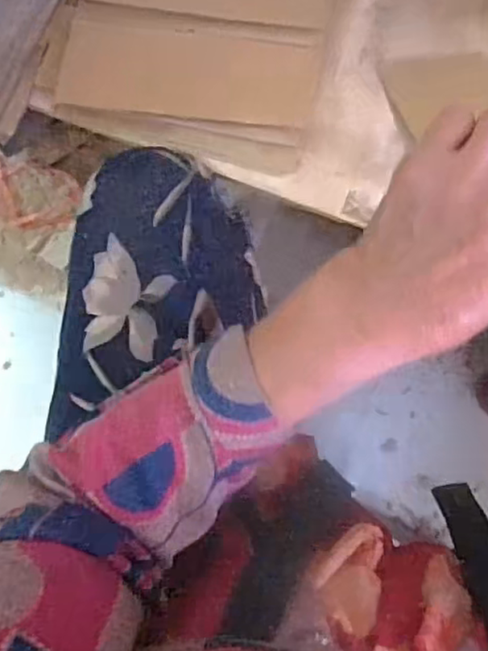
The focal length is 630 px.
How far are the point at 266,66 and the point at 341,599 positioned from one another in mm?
381

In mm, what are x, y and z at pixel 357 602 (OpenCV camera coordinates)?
(58, 141, 323)

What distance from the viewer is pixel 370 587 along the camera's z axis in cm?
33.6

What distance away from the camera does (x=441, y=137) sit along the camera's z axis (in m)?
0.257

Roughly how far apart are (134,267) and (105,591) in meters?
0.233

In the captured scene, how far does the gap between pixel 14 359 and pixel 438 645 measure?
2.339 feet

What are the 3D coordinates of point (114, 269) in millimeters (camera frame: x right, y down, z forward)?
(-90, -40, 440)

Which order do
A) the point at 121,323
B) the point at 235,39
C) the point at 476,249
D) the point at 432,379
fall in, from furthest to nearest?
the point at 432,379
the point at 235,39
the point at 121,323
the point at 476,249

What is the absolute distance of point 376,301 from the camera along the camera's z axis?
10.62 inches

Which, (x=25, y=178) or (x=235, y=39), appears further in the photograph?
(x=25, y=178)

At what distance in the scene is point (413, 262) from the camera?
256mm

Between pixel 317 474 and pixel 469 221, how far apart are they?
26.1 cm

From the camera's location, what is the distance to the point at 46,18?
494mm

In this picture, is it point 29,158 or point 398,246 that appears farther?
point 29,158

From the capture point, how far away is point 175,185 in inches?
18.20

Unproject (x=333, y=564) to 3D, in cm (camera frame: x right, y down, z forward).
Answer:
(4.9, 13.0, 34.4)

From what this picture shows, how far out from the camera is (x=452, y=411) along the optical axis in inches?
31.11

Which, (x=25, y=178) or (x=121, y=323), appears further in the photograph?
(x=25, y=178)

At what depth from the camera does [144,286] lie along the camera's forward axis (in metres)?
0.437

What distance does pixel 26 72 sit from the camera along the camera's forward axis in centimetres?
50.5

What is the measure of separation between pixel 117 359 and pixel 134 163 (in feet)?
0.479

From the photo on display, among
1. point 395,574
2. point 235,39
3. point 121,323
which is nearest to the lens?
point 395,574

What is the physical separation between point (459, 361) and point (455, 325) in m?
0.557
